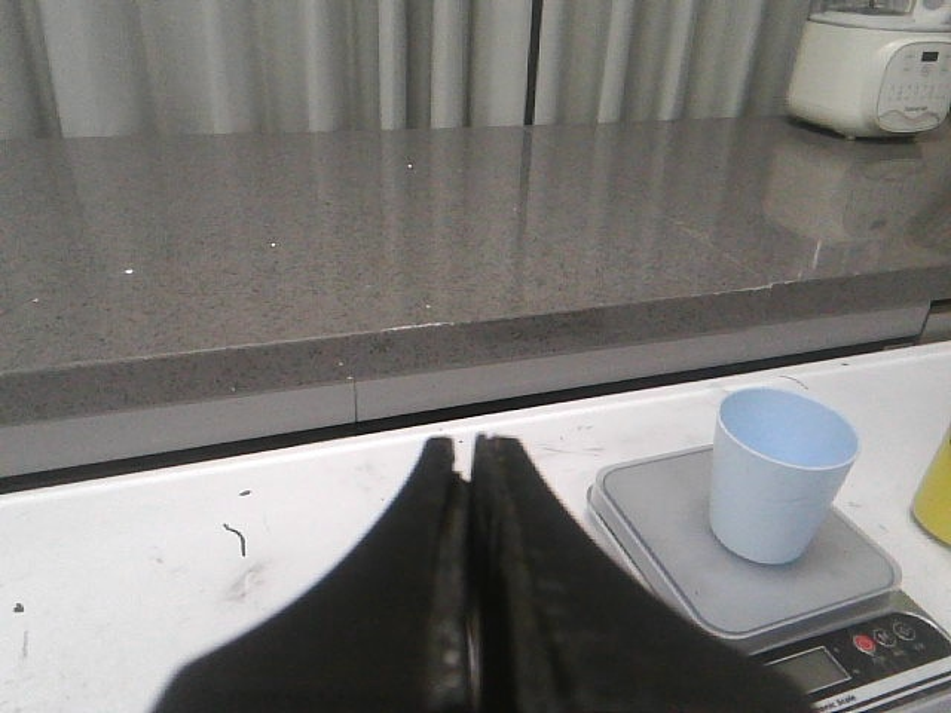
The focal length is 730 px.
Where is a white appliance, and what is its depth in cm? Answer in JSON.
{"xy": [872, 60], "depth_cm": 109.7}
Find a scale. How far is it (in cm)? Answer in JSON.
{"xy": [826, 617], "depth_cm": 40.9}
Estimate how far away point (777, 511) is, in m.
0.405
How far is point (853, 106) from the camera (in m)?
1.135
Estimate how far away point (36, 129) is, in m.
1.044
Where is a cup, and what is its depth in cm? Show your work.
Pixel: (758, 498)
Endpoints: (728, 547), (805, 397)
Apparent size = √((805 − 728)² + (547 − 397)²) = 169 px
Physical size ≈ 10.1 cm
Depth = focal length × physical size / apparent size = 730 × 10.1 / 169 = 43.6 cm
